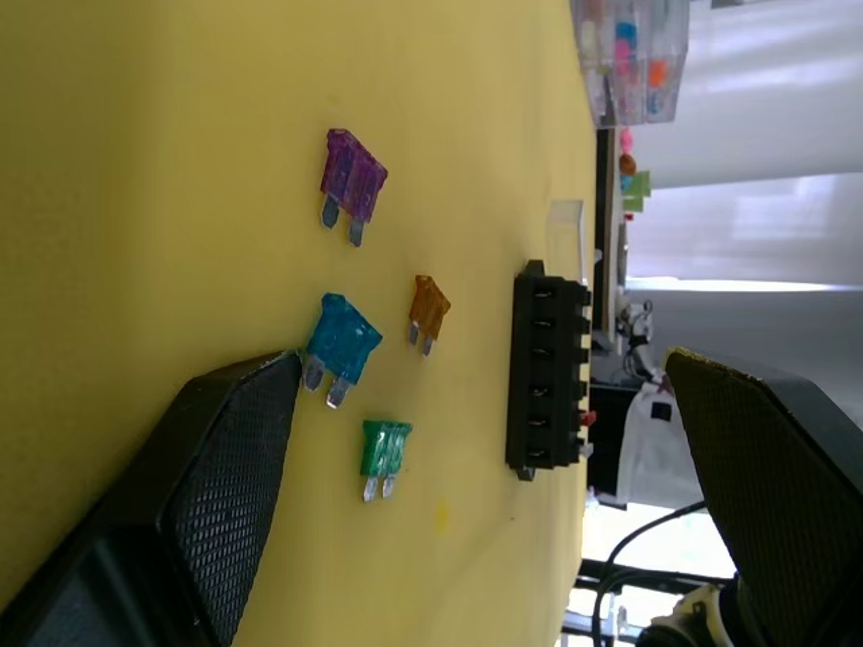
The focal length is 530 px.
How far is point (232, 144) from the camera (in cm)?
8.0
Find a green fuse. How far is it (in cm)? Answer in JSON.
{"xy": [384, 452], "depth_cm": 12.7}
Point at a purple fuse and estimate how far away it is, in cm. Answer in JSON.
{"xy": [351, 177], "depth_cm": 10.9}
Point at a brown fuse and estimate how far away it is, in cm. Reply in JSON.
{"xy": [428, 309], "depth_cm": 15.2}
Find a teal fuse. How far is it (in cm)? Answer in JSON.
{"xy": [340, 345], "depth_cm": 10.8}
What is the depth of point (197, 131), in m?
0.07
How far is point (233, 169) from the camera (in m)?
0.08
